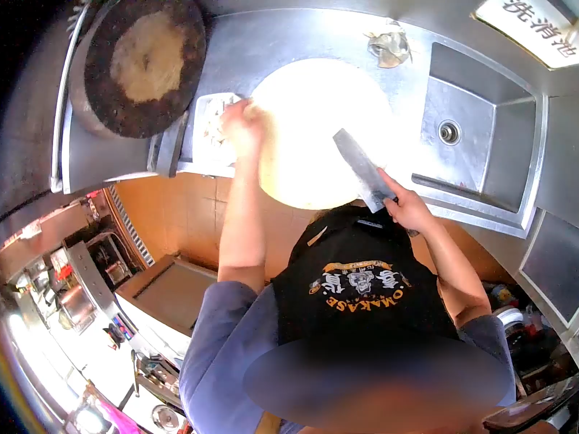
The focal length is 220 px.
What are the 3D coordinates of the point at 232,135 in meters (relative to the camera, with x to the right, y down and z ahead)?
(-0.126, -0.170, 0.441)

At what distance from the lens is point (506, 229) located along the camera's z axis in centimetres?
45.5

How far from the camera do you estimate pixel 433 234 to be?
1.227ft

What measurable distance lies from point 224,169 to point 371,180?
40.1cm

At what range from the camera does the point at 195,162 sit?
0.655m

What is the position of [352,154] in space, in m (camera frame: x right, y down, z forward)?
(0.140, -0.144, 0.477)

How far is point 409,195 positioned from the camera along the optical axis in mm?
411

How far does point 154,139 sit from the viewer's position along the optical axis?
1.985 ft

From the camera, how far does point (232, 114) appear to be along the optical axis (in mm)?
415

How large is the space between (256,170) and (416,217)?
0.338 meters

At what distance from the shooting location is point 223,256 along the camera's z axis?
405 mm

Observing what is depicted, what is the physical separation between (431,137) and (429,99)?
159 mm

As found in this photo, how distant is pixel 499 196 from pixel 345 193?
0.670 metres

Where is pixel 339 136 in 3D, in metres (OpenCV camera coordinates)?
(0.110, -0.187, 0.481)

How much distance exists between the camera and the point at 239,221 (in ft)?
1.331

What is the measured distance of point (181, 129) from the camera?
2.034 feet

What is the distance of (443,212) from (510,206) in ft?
1.282
